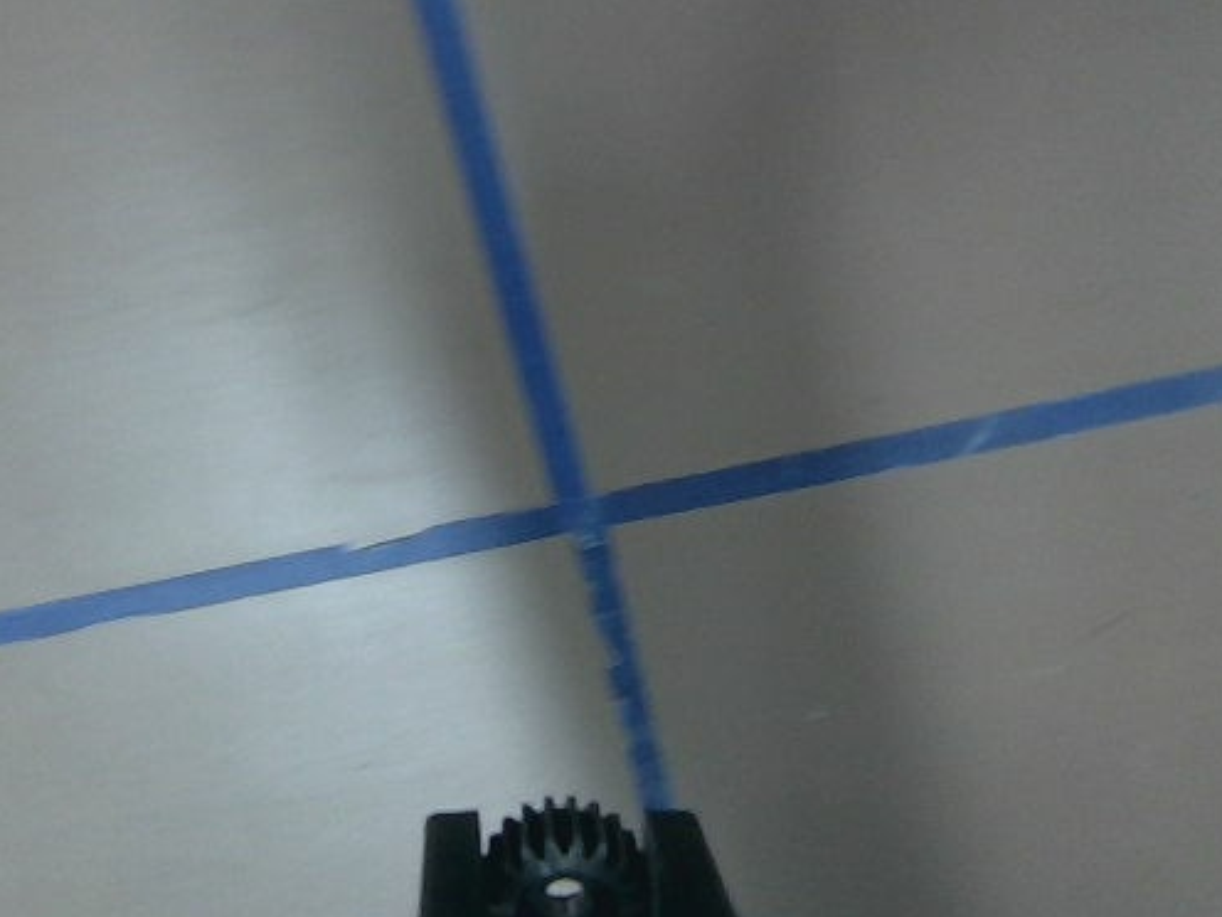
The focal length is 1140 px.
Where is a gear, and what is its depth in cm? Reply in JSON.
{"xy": [560, 868], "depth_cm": 14.2}
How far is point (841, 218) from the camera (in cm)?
27.3
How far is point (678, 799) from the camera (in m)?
0.331
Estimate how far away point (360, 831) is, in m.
0.339
